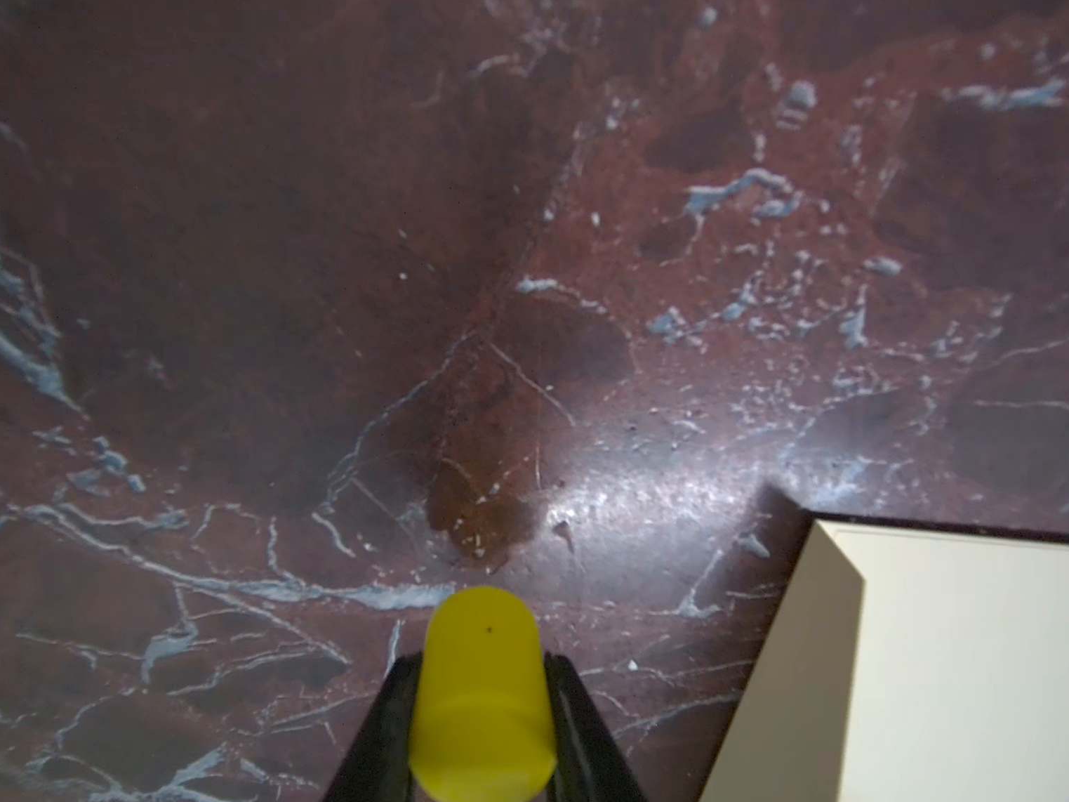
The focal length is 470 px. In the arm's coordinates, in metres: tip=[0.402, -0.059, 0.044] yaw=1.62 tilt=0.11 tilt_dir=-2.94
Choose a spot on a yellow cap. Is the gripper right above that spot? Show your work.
Yellow cap: at (481, 702)
Going straight down, the gripper lands at: (479, 674)
Error right in the image ≈ 0.001 m
Error up in the image ≈ 0.011 m (measured in the arm's xy plane; from this camera angle, the point appears below the landing spot)
Image right, in the arm's axes = (cos(yaw), sin(yaw)) = (cos(1.62), sin(1.62)) = (-0.049, 0.999)
Image up, in the arm's axes = (-sin(yaw), cos(yaw)) = (-0.999, -0.049)
Move = error right * image right + error up * image up = 0.001 * (-0.049, 0.999) + 0.011 * (-0.999, -0.049) = (-0.011, 0.000) m
Target = tip + move = (0.402, -0.059) + (-0.011, 0.000) = (0.391, -0.059) m
Distance to move = sqrt((-0.011)^2 + 0.000^2) = 0.011 m
Lined up (within 0.02 m)? 0.011 < 0.02, so yes
